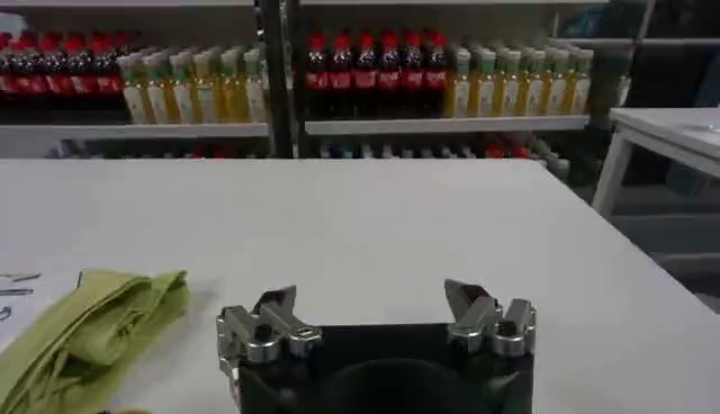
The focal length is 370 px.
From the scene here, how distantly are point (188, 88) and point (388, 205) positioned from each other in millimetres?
890

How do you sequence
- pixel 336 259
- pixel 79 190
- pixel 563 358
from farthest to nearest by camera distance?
pixel 79 190 > pixel 336 259 > pixel 563 358

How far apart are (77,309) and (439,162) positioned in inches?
21.30

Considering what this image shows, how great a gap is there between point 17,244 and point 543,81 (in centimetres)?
124.8

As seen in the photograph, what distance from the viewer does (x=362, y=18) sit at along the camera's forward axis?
4.245 feet

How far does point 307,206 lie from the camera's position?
0.512 metres

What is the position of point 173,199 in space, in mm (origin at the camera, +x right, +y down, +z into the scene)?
(-272, -21, 528)

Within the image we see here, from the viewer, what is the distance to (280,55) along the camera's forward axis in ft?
3.195

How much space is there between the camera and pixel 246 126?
1.121 metres

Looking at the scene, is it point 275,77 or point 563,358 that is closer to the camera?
point 563,358

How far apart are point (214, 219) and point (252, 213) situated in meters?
0.048

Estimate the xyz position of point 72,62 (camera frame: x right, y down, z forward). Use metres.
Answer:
(-0.842, -0.437, 1.062)

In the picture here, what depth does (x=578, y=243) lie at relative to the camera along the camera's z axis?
0.429 meters

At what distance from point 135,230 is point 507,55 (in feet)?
3.487

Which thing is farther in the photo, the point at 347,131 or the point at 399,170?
the point at 347,131

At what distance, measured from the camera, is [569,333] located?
0.308 meters

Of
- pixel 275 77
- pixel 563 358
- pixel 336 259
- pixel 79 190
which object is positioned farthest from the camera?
pixel 275 77

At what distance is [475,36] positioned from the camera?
4.463 feet

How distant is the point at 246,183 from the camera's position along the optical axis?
577mm

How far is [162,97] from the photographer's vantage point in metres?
1.108

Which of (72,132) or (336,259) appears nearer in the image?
(336,259)

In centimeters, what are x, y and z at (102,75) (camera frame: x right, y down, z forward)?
(-76.8, -40.6, 108.2)

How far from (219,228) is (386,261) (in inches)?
8.28
